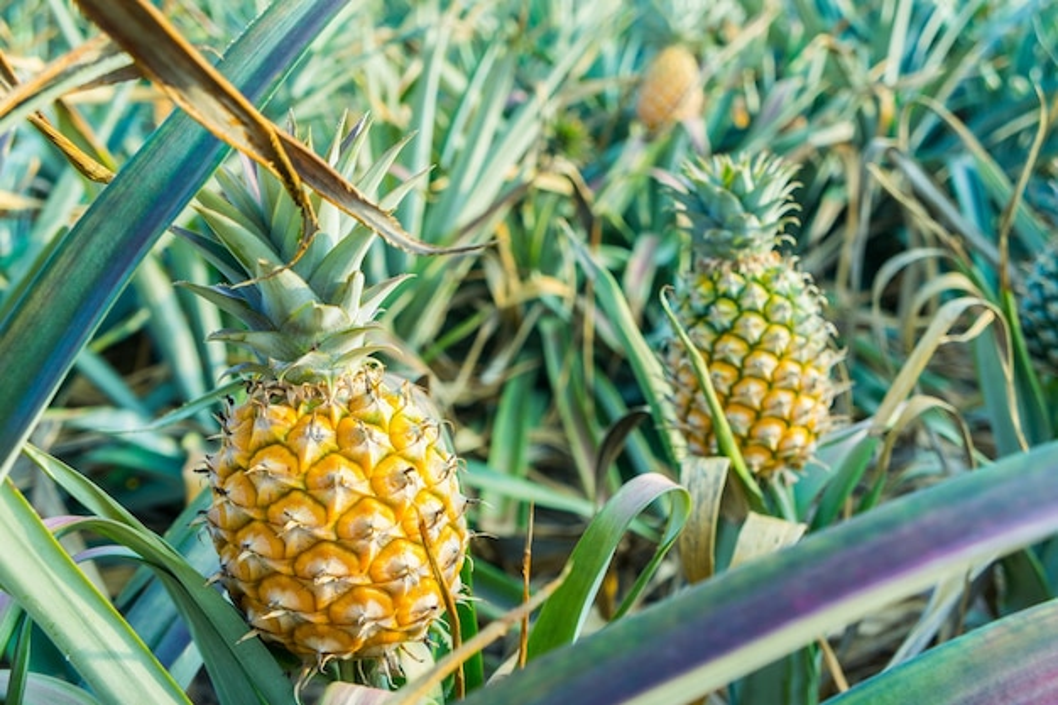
which of the pineapple crown located at 296,267 and pixel 725,330 does the camera see from farther away
A) the pineapple crown located at 296,267 B) pixel 725,330
=> B
Estimate the distance that separates the pineapple crown located at 296,267 and the ripe pineapple located at 325,438.
A) 4.4 cm B) 8.4 cm
=> B
Estimate the camera's range to the ripe pineapple located at 325,438.
A) 69.9 cm B) 38.4 cm C) 231.7 cm D) 127.2 cm
=> A
